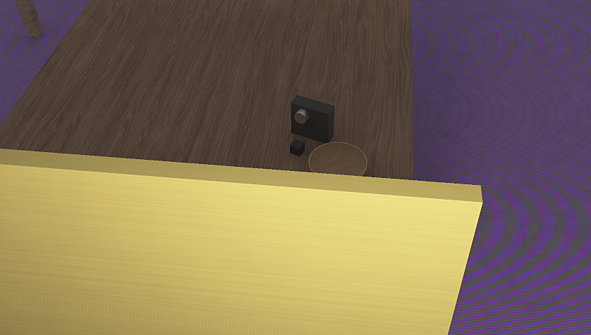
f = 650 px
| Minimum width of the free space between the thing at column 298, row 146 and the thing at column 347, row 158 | 1.4 inches |
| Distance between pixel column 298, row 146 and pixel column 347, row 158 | 3.6 inches |
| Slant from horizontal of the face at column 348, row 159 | 45° |
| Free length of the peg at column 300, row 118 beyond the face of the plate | 0.5 inches |
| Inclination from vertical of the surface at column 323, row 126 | 0° |
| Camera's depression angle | 43° |
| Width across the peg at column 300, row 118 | 0.9 inches |
